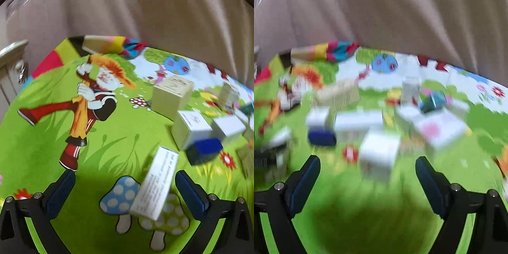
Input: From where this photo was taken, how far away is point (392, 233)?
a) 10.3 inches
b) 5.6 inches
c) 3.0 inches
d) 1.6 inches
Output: b)
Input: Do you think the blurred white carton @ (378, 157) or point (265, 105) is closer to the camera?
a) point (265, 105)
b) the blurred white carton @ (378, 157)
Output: b)
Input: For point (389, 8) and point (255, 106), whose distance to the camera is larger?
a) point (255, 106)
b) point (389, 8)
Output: b)
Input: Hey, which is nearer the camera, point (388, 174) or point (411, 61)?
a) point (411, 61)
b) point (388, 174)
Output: b)
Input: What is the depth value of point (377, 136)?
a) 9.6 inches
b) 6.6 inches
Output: b)
